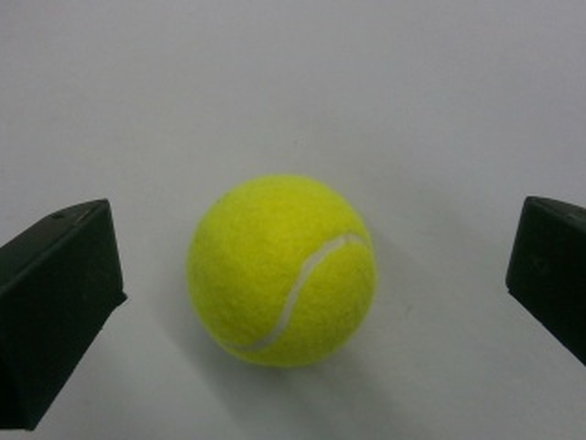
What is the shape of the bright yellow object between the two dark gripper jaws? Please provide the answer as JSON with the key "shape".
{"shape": "sphere"}
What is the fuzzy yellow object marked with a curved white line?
It is a tennis ball.
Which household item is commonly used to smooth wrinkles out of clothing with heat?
A clothes iron
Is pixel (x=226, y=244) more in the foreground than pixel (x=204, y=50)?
Yes
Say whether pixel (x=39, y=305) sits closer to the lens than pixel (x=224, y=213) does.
Yes
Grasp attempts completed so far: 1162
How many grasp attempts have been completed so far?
A total of 1162 grasp attempts have been completed so far.
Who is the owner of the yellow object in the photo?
The photo does not show who owns the yellow object, so I cannot tell.
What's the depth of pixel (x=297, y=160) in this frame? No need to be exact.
0.21m
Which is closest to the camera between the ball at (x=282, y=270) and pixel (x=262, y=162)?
The ball at (x=282, y=270)
